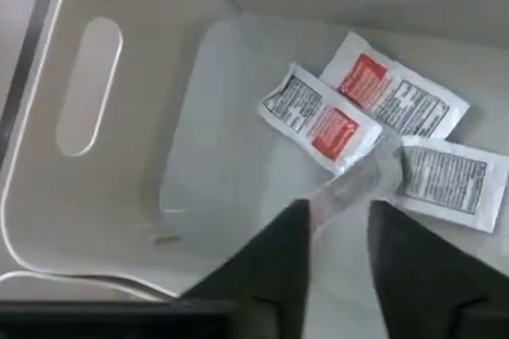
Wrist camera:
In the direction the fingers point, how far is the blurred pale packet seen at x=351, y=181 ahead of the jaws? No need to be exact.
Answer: Something like 2 inches.
